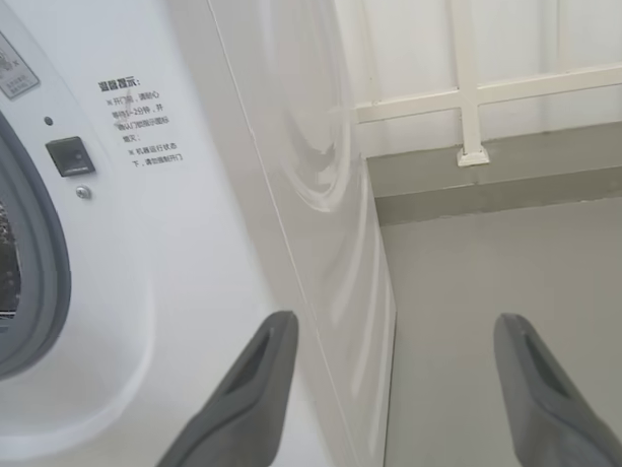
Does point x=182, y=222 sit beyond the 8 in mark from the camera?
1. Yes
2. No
1.
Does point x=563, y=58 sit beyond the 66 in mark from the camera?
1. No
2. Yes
1.
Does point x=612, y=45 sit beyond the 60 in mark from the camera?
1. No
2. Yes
1.
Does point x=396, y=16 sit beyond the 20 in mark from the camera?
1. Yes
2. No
1.
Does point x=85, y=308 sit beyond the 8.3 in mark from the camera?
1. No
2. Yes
2.
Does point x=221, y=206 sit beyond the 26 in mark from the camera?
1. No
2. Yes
1.
